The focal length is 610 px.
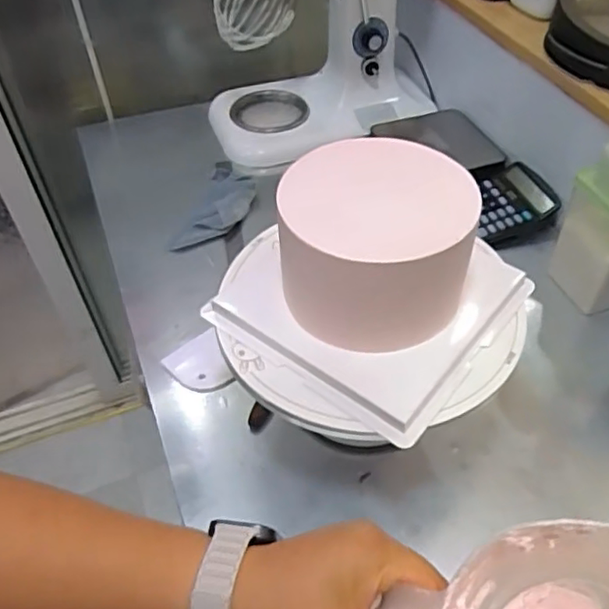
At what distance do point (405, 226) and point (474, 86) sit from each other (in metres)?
0.597

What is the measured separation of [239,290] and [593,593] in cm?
38.7

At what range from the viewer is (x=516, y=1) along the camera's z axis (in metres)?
0.896

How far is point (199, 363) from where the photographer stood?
2.331ft

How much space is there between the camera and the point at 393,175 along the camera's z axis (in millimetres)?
511

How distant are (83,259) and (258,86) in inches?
27.42

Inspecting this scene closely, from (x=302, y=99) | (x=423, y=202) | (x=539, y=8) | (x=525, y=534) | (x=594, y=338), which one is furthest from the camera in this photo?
(x=302, y=99)

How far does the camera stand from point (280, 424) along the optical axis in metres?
0.660

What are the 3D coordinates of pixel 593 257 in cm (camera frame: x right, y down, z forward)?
(34.5, -5.5, 70.4)

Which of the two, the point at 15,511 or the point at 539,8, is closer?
the point at 15,511

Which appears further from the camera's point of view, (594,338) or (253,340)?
(594,338)

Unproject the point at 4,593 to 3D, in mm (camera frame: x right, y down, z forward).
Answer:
(-155, 151, 327)

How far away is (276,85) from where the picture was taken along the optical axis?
1125 mm

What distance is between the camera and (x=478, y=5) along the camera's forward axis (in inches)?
35.95

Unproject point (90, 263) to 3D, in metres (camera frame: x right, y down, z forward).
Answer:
(-0.529, -0.101, 1.559)

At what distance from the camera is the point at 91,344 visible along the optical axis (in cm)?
166.8

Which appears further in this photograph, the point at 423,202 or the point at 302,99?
the point at 302,99

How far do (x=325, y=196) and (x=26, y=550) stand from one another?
1.049 ft

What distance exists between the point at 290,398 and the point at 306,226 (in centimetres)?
14.8

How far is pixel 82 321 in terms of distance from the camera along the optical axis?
159.0 cm

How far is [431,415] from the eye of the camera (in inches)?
19.16

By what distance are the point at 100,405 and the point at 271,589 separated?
57.80 inches

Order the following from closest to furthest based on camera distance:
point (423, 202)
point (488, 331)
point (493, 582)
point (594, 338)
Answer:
point (493, 582) < point (423, 202) < point (488, 331) < point (594, 338)
